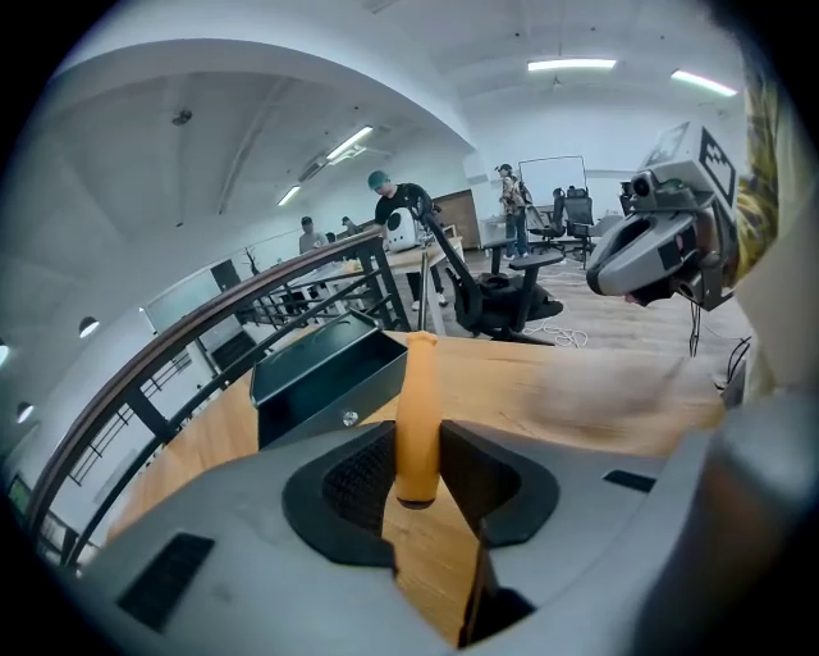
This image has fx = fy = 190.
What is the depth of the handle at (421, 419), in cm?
10.1
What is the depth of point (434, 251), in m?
1.347
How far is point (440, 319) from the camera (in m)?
1.427
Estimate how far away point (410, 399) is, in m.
0.103
